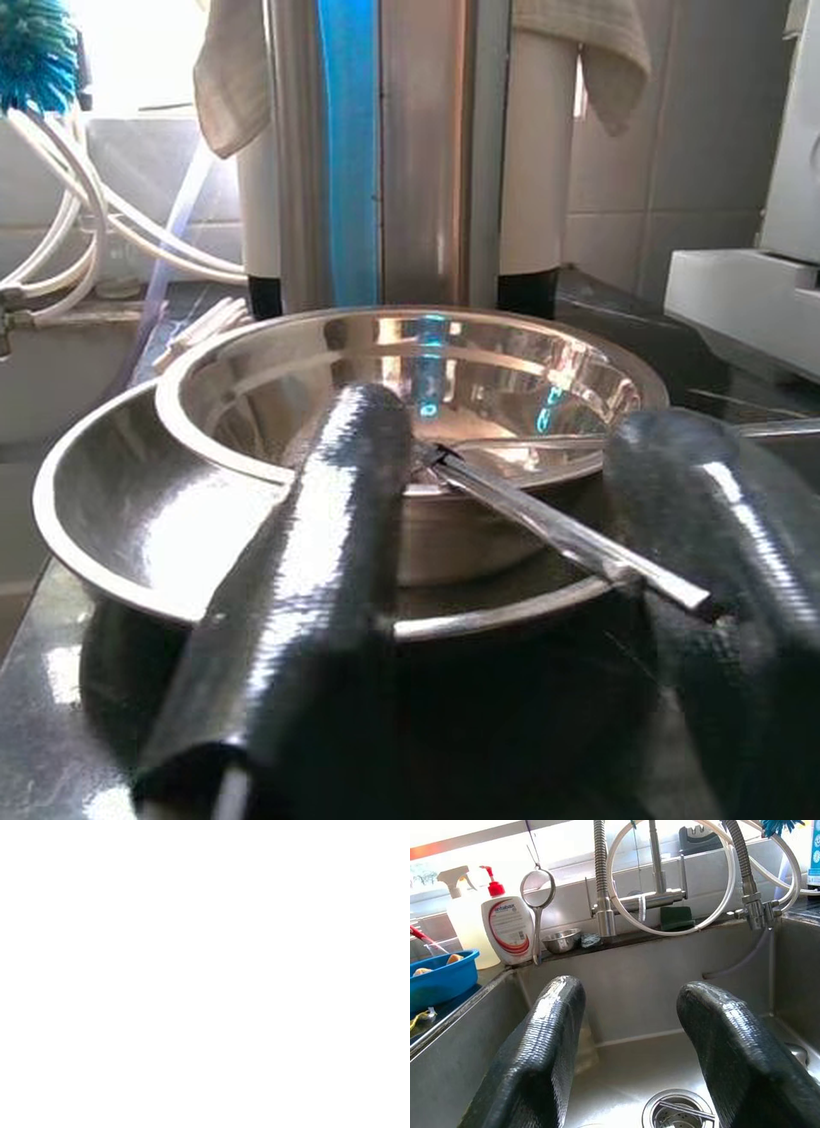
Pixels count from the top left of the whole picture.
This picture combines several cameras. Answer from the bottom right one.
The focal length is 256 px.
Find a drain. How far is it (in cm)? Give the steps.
Position in the image: (679, 1108)
Edge pixels: (644, 1107), (710, 1107)
Span in the image = 710 − 644 = 66 px
Actual span ≈ 10.5 cm
Distance = focal length × actual span / span in the image = 256 × 10.5 / 66 = 40.7 cm
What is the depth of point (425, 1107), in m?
0.265
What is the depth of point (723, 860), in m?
0.509
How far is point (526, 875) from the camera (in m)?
0.522
